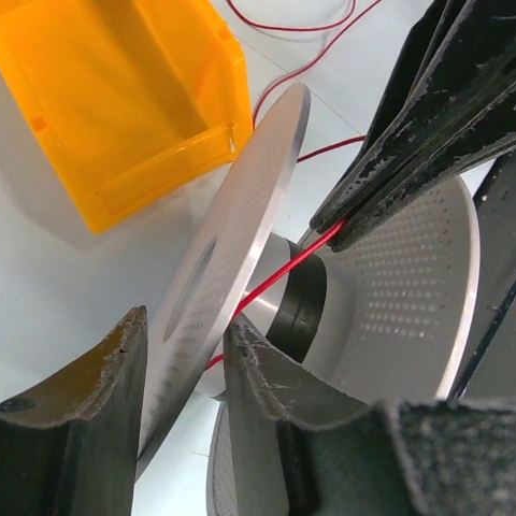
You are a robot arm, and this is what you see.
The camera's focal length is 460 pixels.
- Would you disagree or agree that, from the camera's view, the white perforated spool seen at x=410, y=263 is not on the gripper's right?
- Disagree
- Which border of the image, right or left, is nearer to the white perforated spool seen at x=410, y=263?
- Right
